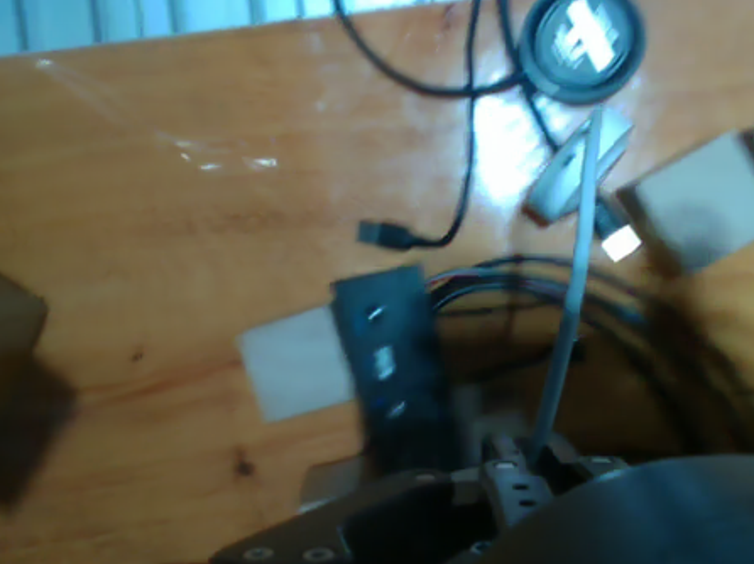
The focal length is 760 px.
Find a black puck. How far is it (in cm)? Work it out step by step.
Pixel: (584, 37)
Endpoints: (528, 16), (637, 70)
Size in the image = sqrt((637 - 528)^2 + (70 - 16)^2) = 122 px
True size ≈ 5.9 cm
Distance from the camera = focal length * true size / size in the image = 760 * 5.9 / 122 = 36.8 cm
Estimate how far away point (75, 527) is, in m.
0.45
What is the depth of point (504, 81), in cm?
39.3
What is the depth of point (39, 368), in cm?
44.1
